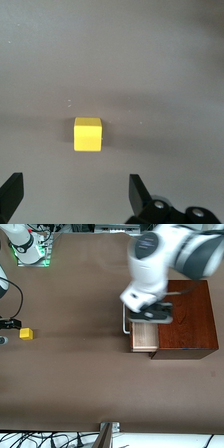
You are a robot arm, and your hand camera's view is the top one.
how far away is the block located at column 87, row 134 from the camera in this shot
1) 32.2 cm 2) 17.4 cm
1
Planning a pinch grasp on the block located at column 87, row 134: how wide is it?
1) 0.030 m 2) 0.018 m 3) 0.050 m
3
